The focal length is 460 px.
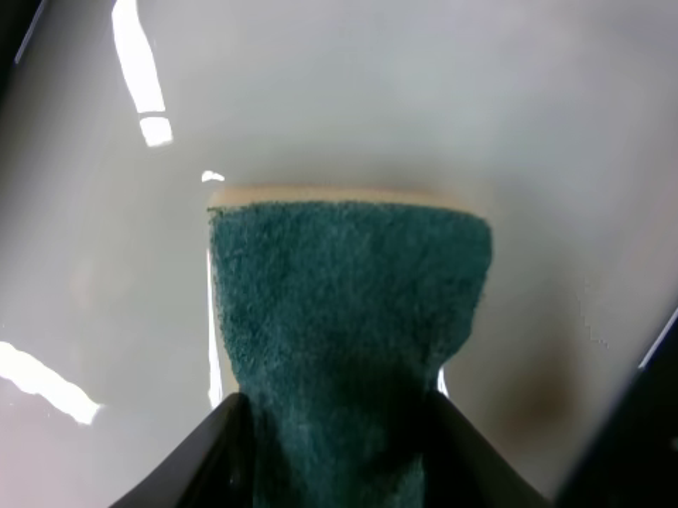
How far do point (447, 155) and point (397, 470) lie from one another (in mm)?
74

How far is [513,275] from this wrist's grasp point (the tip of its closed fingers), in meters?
0.058

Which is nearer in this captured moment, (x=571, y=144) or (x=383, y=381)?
(x=383, y=381)

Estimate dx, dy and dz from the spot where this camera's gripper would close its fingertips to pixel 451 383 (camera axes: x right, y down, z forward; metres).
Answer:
(0.030, 0.000, 0.024)

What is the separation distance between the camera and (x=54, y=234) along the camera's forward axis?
10.4 cm

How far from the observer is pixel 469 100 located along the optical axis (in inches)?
4.31

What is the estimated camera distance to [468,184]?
112mm

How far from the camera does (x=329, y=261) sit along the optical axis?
8.2cm

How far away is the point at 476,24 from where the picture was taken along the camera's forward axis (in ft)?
0.351

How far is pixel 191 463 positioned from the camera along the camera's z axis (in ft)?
0.205

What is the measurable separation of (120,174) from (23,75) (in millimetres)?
28

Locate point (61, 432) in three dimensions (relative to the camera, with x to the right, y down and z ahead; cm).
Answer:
(-6.8, 4.4, 11.1)

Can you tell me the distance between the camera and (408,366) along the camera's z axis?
8.4 cm

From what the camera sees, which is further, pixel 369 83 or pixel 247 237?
pixel 369 83

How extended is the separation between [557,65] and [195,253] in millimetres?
98

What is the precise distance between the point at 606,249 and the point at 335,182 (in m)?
0.072

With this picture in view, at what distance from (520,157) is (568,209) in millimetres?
19

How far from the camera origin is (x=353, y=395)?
0.083 meters

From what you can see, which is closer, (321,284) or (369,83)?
(321,284)

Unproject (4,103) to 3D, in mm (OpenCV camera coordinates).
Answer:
(-73, -33, 99)

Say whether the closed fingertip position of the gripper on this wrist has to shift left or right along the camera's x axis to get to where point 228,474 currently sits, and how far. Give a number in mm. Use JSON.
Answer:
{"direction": "left", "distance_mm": 17}

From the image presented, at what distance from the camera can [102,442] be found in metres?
0.113

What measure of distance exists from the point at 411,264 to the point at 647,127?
0.259 feet

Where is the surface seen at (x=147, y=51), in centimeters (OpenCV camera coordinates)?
(-4.2, -4.5, 10.1)

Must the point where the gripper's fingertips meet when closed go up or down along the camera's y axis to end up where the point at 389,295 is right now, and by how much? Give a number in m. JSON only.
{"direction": "up", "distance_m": 0.026}
